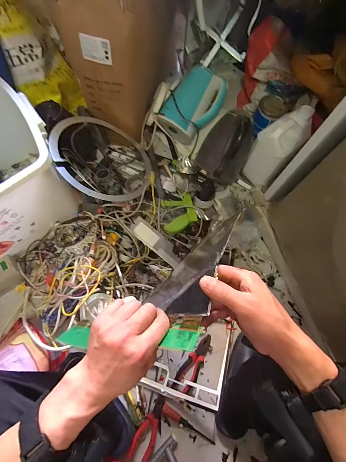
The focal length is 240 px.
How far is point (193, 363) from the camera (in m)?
0.708
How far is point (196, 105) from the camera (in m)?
0.781
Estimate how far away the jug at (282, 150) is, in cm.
74.5
